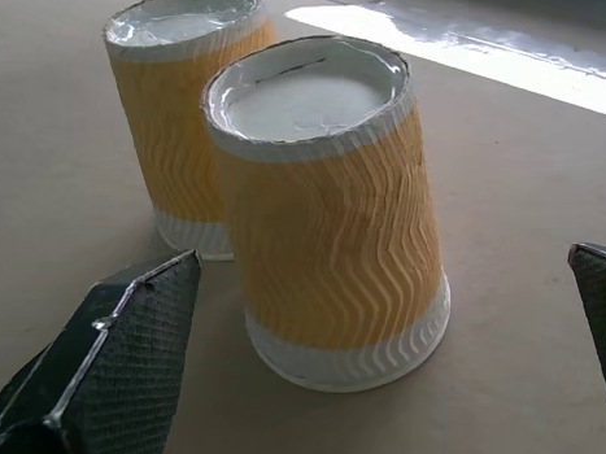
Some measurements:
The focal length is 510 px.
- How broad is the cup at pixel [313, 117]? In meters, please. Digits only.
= 0.06
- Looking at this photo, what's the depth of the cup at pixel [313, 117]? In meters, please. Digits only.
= 0.13
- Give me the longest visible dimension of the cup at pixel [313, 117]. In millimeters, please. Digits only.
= 105
